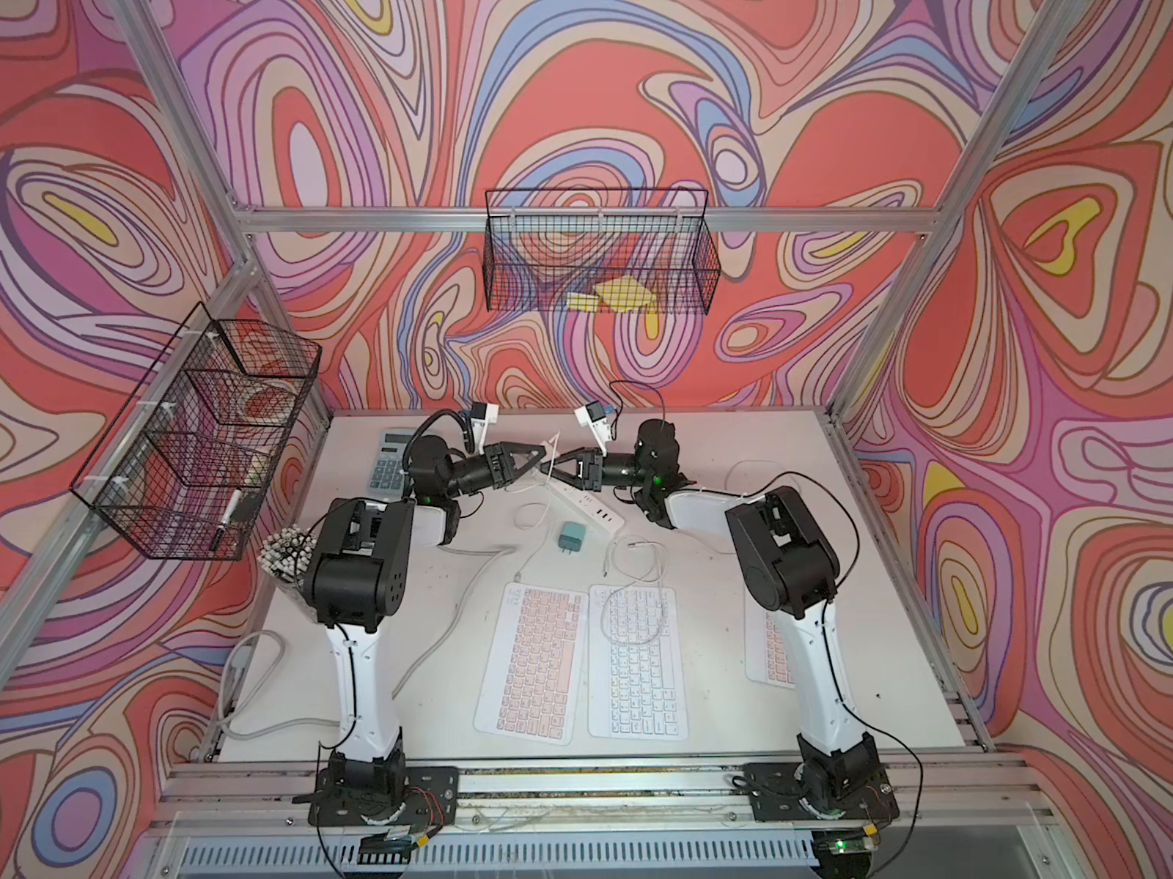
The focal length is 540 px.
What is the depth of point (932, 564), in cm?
96.5
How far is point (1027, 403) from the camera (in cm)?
75.6
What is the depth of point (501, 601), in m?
0.94
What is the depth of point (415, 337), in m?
1.12
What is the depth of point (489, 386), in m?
1.22
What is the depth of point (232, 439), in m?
0.94
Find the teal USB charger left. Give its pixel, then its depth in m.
(571, 536), 0.999 m
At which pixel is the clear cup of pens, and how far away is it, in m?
(286, 554), 0.786 m
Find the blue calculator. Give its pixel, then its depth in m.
(392, 444), 1.144 m
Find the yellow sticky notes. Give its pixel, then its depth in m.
(621, 294), 0.933 m
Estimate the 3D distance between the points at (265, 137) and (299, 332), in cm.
36.6
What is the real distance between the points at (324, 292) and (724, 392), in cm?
87.9
